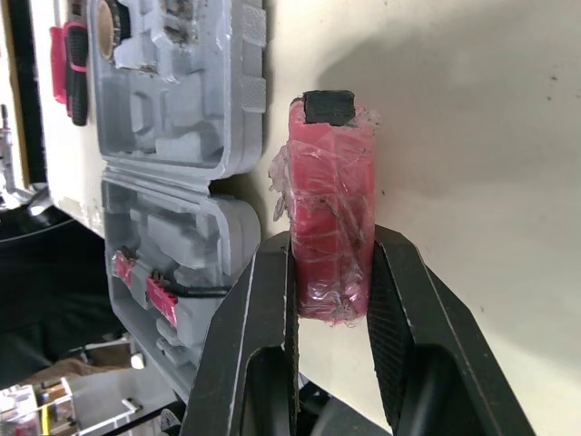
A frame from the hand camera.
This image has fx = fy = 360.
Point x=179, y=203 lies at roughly 18 cm from the camera.
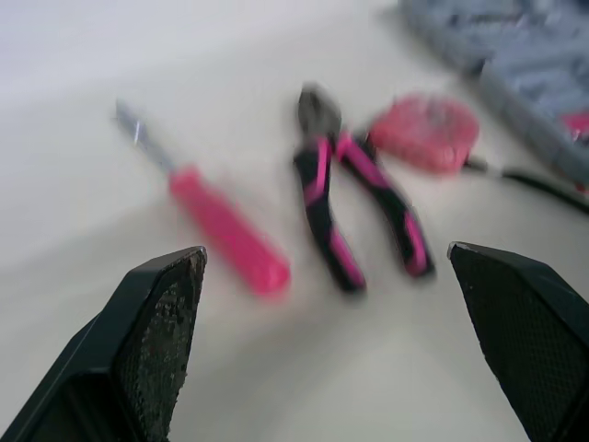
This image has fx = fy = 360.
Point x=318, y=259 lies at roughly 16 cm from the camera.
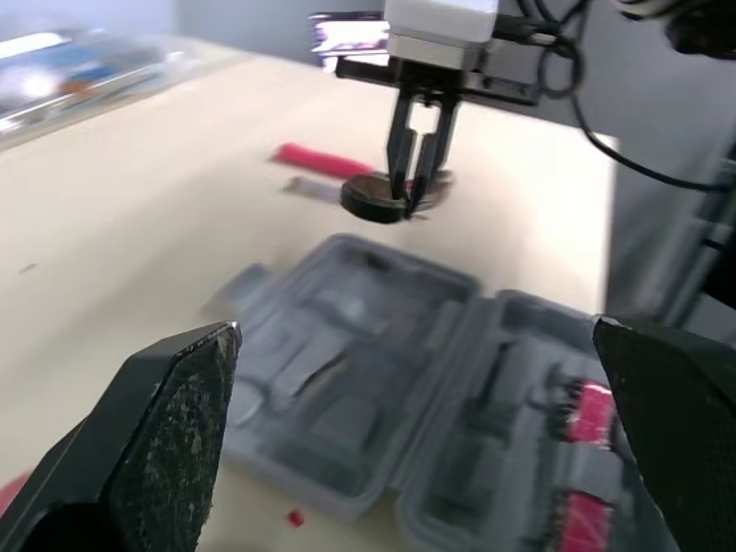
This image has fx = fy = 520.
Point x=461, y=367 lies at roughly 29 cm from the camera.
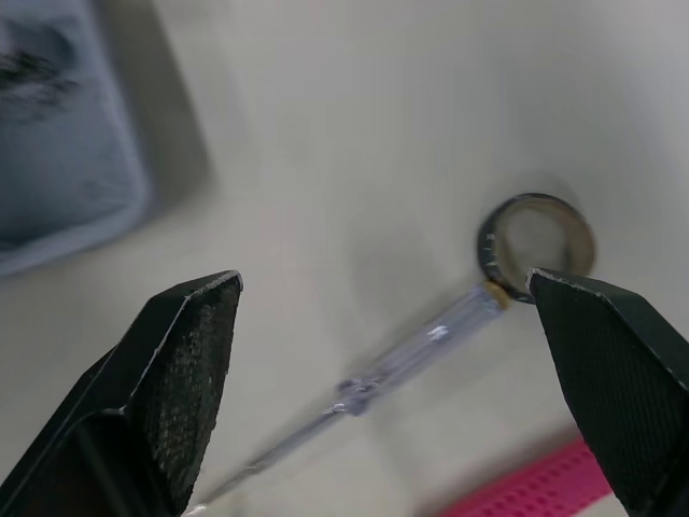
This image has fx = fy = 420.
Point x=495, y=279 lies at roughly 15 cm from the camera.
